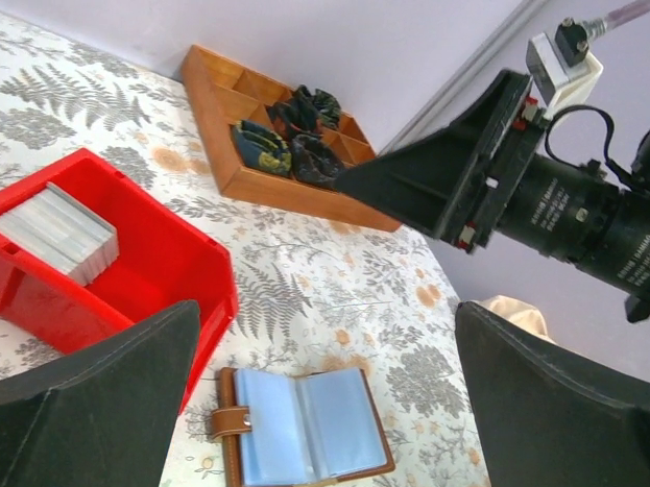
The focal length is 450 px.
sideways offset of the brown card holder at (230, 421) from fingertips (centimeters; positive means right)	-8.0
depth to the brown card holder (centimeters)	35.0
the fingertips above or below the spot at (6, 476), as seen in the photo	above
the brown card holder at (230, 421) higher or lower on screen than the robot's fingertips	lower
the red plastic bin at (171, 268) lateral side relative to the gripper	left
